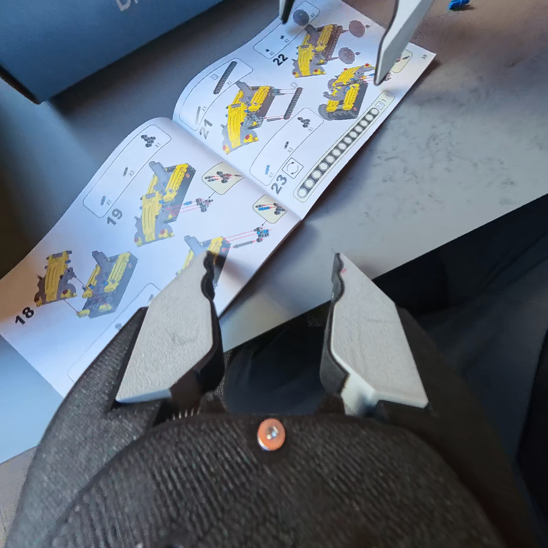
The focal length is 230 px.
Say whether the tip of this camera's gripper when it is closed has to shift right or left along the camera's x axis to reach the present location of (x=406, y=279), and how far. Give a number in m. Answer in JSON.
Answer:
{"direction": "right", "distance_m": 0.139}

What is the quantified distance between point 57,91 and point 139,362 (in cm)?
21.7

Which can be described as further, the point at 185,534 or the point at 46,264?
the point at 46,264

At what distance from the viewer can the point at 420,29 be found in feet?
0.65

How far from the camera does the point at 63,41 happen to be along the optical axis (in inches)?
5.78

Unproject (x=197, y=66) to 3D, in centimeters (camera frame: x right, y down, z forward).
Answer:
(-6.2, -16.8, 18.6)

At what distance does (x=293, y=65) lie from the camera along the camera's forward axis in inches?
7.37

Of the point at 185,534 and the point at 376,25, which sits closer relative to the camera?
the point at 185,534

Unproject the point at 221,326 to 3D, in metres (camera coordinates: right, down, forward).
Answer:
(-0.035, 0.035, 0.155)

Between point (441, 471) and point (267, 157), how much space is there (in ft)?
0.58

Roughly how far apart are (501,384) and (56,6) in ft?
1.47

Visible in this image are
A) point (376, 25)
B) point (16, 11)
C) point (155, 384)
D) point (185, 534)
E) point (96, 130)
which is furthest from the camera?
point (376, 25)

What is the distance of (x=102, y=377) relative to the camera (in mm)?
65

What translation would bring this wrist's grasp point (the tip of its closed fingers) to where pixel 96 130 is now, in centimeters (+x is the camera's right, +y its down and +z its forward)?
(-13.5, -9.4, 2.3)

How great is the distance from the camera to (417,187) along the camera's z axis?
0.572 ft

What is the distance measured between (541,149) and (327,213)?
180 millimetres

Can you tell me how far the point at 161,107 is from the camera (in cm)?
17.9

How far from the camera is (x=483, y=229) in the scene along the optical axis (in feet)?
0.84

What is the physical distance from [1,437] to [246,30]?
1.114 feet

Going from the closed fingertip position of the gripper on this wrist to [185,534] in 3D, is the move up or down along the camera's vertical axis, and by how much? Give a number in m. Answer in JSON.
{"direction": "down", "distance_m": 0.058}

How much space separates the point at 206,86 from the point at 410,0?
0.14 m

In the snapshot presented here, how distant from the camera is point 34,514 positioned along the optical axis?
42mm

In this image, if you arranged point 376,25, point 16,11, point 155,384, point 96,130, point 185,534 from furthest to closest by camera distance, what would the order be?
point 376,25, point 96,130, point 16,11, point 155,384, point 185,534

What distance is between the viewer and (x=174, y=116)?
6.97 inches

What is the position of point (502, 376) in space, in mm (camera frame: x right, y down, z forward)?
(224, 100, 226)

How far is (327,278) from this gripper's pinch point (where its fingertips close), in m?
0.04

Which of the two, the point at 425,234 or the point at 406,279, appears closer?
the point at 425,234
